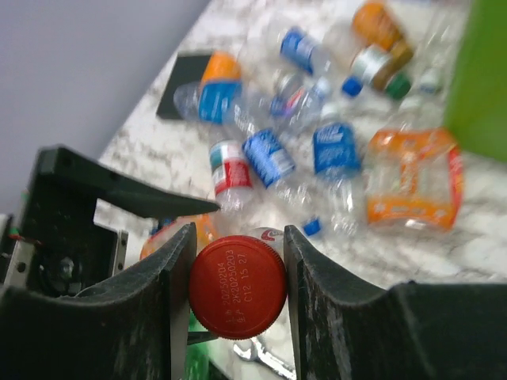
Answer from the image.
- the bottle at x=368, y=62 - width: 57 mm
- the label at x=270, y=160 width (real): 53 mm
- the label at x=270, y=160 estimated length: 77 mm
